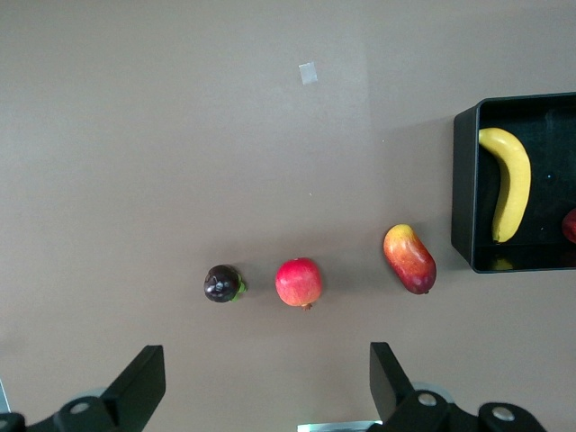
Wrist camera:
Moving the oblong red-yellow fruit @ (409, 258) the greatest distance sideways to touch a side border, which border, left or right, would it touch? left
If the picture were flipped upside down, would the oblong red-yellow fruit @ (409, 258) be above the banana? yes
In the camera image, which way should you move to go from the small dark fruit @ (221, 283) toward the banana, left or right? right
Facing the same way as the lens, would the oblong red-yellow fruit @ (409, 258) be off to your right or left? right
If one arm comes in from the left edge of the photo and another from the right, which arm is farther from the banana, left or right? left
